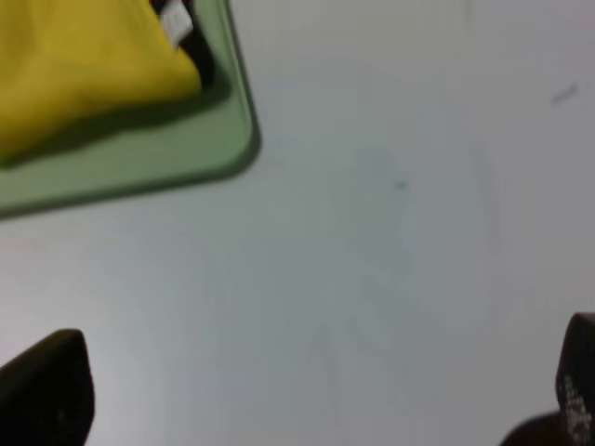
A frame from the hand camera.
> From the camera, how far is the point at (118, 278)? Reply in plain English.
I'd estimate 37.5 cm.
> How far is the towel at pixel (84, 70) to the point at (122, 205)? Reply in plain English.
Somewhere around 9.5 cm.
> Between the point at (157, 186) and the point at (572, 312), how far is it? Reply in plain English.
29.9 cm
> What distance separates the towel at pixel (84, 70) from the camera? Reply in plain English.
Roughly 38.7 cm from the viewpoint.
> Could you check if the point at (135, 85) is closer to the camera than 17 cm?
no
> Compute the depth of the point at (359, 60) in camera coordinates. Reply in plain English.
The point at (359, 60) sits about 46.4 cm away.
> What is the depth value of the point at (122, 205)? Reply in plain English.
Around 39.6 cm.
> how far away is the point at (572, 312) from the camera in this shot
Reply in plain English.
Roughly 38.6 cm from the viewpoint.
